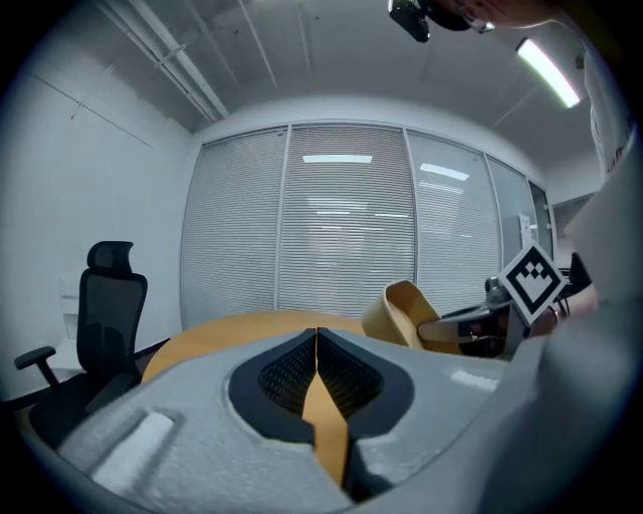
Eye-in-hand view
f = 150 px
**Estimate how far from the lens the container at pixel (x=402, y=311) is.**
21.3 cm

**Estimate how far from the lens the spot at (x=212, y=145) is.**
127.7 cm

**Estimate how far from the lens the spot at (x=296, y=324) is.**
79.5 cm

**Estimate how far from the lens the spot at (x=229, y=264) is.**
119.3 cm

